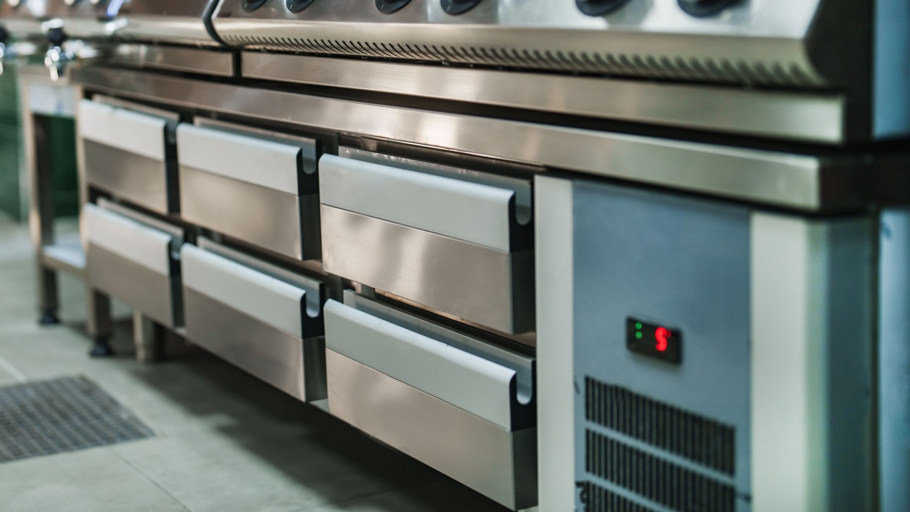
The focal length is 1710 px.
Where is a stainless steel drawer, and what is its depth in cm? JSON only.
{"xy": [431, 237], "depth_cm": 203.6}
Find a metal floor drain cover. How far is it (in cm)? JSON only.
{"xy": [40, 419], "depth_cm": 289.1}
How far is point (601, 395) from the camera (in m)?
1.832
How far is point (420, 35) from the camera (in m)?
1.990
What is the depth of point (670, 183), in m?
1.715
